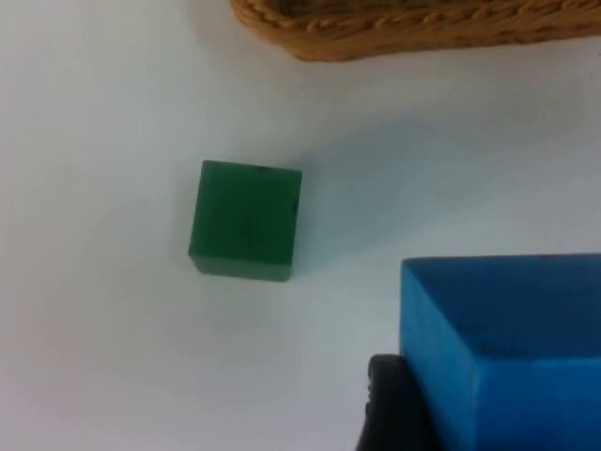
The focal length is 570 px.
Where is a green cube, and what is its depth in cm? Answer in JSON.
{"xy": [246, 221], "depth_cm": 27.8}
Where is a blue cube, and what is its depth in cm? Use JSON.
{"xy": [507, 348], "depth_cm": 7.6}
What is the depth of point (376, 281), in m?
0.32
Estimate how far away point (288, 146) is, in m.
0.34
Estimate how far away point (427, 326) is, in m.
0.10
